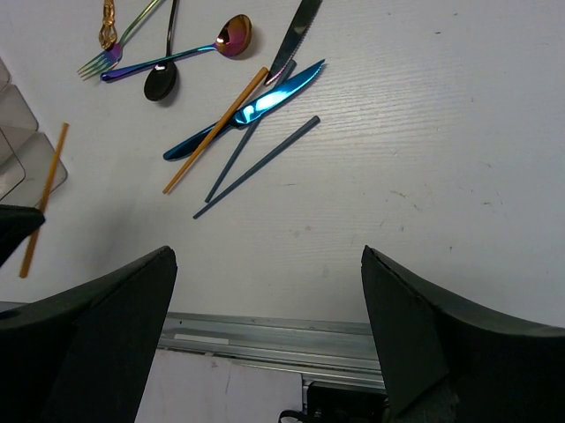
Q1. Robot, how far are your fingertips from the thin black stick seen at [314, 121]? A rough figure will do.
A1. ~10 inches

Q2. Need to know: does aligning with the black serrated knife seen at [301, 24] require a leftward move of the jaws? Yes or no?
A2. no

Q3. The gripper needs to line up with the iridescent fork; what side-to-side move does that take? A rough figure will do.
A3. 8 inches left

Q4. The iridescent fork — how far ahead of the fingertips along the approach axis? A rough figure will do.
A4. ~13 inches

